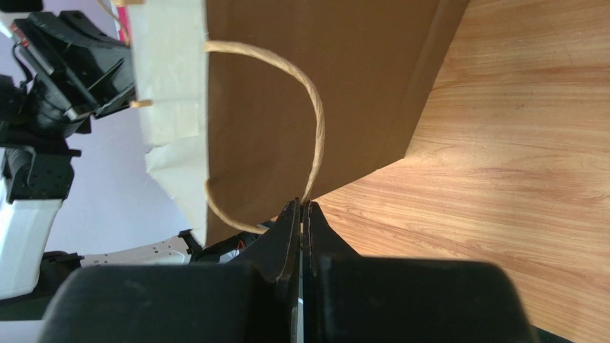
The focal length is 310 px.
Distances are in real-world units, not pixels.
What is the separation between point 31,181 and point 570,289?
1.919 ft

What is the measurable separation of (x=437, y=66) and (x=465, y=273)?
335mm

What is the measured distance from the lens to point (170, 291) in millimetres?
32

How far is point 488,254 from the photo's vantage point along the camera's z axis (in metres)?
0.338

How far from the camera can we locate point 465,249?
356mm

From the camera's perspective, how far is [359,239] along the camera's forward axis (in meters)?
0.480

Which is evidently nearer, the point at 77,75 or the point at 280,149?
the point at 280,149

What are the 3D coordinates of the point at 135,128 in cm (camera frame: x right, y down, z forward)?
(-48.1, -12.2, 88.5)

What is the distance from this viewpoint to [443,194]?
1.178ft

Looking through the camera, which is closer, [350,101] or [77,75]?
[350,101]

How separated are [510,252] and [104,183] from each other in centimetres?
94.6

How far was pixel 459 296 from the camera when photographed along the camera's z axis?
0.031 m

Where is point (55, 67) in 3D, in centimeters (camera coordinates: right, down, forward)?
(-22.6, -9.4, 28.0)

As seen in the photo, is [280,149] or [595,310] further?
[595,310]

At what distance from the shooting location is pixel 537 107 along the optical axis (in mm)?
273

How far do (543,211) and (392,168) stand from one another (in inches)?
6.45

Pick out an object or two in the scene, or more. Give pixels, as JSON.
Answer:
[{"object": "bag", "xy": [322, 93]}]

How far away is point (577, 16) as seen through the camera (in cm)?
24.1
